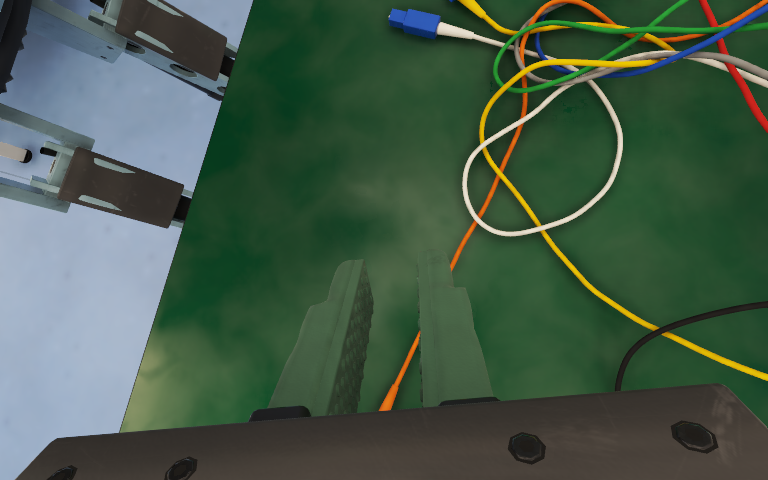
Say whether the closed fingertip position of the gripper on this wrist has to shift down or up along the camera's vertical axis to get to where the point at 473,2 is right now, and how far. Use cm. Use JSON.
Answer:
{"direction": "up", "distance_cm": 17.7}

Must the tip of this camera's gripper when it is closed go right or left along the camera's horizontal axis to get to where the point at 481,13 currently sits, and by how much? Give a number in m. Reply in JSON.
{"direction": "right", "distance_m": 0.063}

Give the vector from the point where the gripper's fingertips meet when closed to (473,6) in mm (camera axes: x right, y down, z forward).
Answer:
(57, -175, 122)

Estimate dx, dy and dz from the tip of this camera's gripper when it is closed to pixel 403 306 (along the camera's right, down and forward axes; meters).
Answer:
(0.009, 0.031, 0.118)

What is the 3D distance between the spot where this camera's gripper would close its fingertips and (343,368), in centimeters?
5.8

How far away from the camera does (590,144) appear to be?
10.35 inches

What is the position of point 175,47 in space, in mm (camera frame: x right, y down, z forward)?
(-270, -249, 517)

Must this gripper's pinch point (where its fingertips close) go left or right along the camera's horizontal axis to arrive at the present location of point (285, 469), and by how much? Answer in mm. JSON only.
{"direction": "left", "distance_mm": 18}

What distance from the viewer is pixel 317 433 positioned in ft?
0.203

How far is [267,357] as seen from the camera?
0.280 metres

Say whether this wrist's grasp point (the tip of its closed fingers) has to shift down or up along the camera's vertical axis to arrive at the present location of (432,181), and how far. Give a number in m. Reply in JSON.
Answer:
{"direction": "up", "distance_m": 0.055}

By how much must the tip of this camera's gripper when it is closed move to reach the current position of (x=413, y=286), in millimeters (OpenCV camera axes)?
(16, 17, 118)

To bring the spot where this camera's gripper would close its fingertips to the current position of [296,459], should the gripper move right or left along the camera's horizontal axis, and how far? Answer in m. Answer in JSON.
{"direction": "left", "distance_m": 0.017}

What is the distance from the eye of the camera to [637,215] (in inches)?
10.01

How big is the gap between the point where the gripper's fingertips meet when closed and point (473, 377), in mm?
71

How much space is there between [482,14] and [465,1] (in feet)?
0.050

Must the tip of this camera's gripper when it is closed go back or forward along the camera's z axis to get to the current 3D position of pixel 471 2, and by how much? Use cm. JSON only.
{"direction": "forward", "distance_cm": 12.2}

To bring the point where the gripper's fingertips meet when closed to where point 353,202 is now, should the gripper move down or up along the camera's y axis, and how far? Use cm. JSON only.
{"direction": "up", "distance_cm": 4.1}

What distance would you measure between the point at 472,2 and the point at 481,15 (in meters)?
0.011
